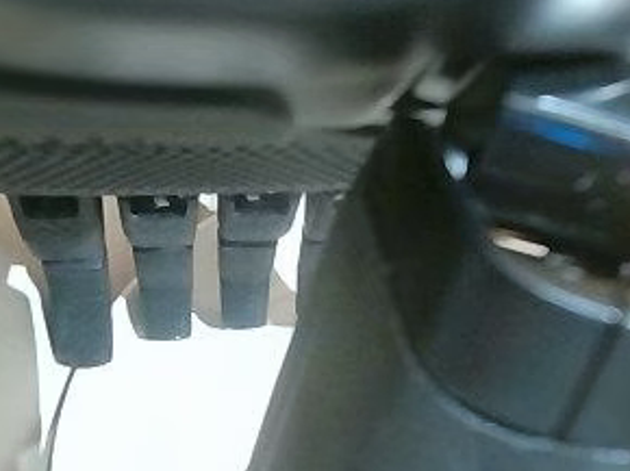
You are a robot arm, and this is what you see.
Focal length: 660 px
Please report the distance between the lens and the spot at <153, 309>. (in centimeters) 14.0 cm.
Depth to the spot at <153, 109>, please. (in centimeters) 6.1 cm.
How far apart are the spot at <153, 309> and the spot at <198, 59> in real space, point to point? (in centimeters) 9.4 cm.
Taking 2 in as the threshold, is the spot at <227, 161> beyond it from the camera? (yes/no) Yes.
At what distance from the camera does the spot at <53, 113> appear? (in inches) 2.4 in.
